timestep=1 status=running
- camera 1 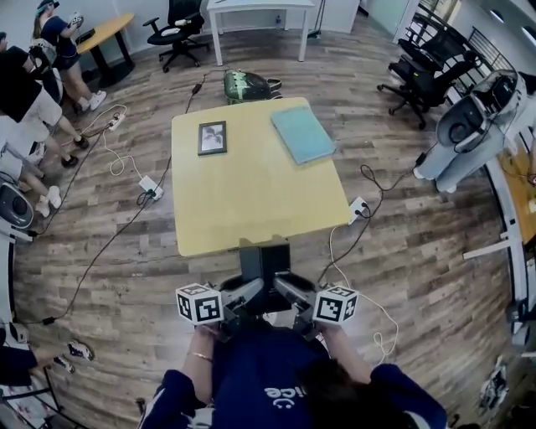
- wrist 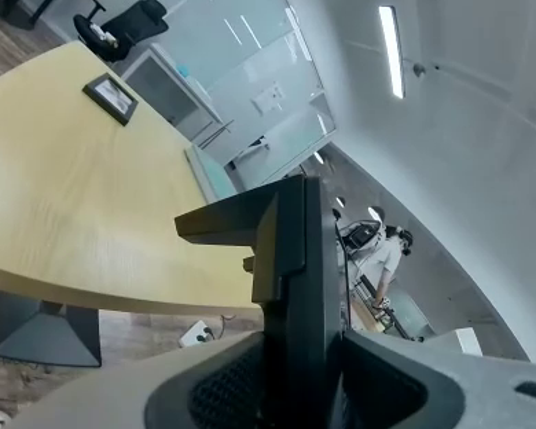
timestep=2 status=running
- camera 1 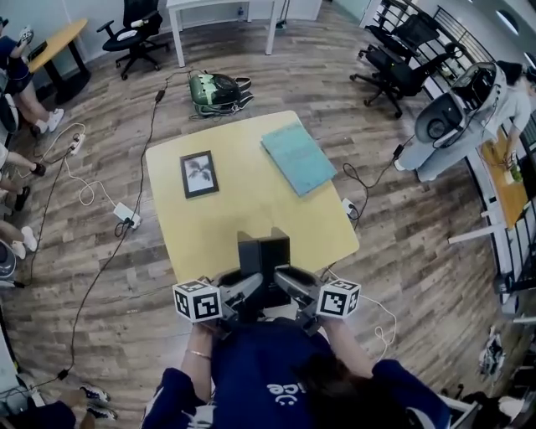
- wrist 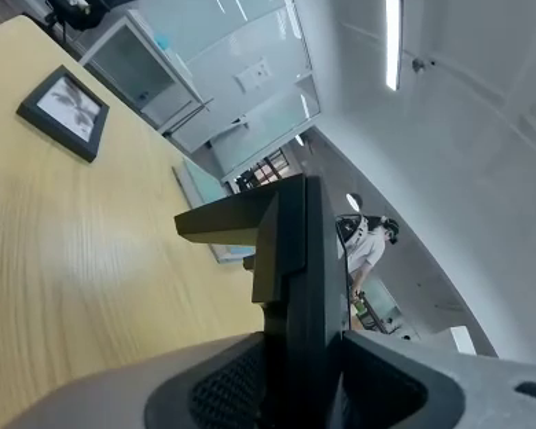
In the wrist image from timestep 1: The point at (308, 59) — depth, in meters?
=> 2.84 meters
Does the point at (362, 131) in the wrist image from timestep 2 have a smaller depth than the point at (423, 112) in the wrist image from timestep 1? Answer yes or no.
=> no
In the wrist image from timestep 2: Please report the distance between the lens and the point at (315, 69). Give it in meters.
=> 3.04 meters
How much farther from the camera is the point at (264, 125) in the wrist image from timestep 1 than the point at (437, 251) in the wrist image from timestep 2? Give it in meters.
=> 0.93 meters
